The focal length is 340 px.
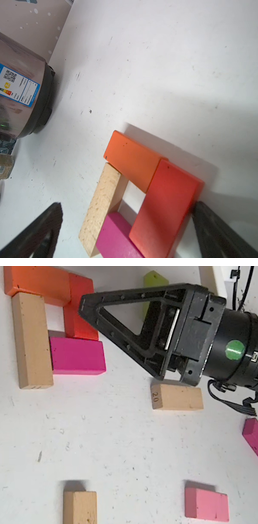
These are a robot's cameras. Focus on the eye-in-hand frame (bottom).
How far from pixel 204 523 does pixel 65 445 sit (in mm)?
203

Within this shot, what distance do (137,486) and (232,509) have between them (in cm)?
16.6

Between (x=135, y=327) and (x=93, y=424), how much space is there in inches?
3.84

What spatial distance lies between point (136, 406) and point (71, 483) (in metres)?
0.110

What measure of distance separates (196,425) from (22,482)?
24.2 cm

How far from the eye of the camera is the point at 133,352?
0.258 m

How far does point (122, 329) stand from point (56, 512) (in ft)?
0.481

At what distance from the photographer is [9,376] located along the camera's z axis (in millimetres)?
266

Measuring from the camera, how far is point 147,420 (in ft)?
1.228

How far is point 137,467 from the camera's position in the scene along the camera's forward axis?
0.351 m

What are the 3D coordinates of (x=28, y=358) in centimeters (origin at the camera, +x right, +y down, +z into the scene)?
(-8.2, -2.7, 26.5)

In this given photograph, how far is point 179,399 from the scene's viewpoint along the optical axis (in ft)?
1.298

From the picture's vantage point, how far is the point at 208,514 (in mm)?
392

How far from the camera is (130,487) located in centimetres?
33.9

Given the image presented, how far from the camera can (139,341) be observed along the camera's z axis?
0.865 feet

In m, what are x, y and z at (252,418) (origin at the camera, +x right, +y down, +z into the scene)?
(0.169, 0.030, 0.518)

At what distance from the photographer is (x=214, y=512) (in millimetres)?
402

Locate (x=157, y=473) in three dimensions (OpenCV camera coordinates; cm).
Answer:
(2.7, 7.5, 37.1)
